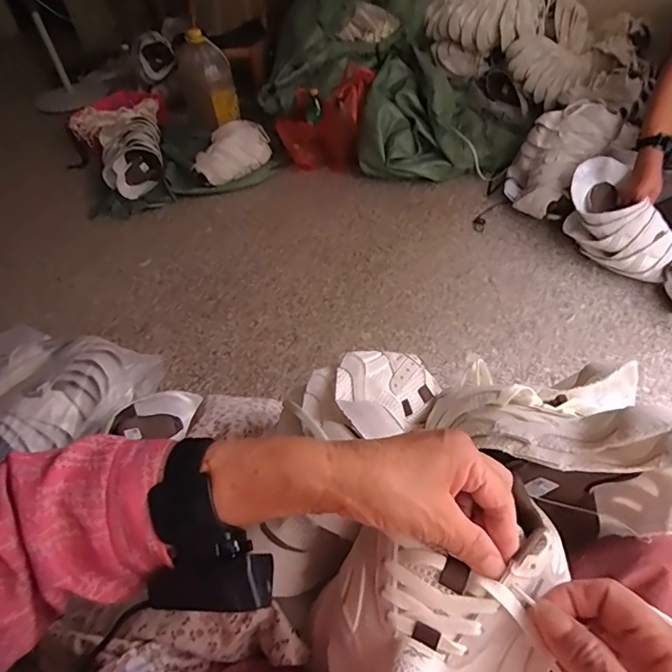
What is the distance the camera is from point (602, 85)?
143.3 centimetres

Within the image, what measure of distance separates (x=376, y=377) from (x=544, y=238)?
3.483 feet

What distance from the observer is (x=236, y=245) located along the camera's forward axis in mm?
1405

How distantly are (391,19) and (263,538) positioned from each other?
1.811 m

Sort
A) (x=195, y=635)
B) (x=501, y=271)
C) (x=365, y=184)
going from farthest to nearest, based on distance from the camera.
(x=365, y=184) → (x=501, y=271) → (x=195, y=635)

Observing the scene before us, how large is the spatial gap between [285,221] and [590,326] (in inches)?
35.58

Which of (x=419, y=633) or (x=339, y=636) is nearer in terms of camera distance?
(x=419, y=633)

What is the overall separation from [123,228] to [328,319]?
2.321ft

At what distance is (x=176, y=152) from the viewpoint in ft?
5.578

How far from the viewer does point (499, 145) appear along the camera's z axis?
5.249 ft

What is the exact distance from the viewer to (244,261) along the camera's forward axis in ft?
4.443

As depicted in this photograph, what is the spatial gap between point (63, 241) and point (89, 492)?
124.5cm

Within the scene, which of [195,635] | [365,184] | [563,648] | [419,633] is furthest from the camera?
[365,184]

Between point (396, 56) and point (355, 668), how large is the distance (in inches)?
70.29

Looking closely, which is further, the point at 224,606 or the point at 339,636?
the point at 339,636

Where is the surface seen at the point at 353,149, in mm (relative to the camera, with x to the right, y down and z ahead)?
(57, -619, 1605)

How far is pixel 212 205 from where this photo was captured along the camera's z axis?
153.3cm

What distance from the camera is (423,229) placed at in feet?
4.591

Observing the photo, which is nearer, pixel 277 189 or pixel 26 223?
pixel 26 223

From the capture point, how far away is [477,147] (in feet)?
5.190

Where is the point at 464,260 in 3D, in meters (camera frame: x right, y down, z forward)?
(0.344, -0.201, 1.292)

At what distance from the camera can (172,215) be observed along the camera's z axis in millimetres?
1486

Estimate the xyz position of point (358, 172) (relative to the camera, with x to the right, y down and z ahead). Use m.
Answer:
(0.076, -0.553, 1.634)
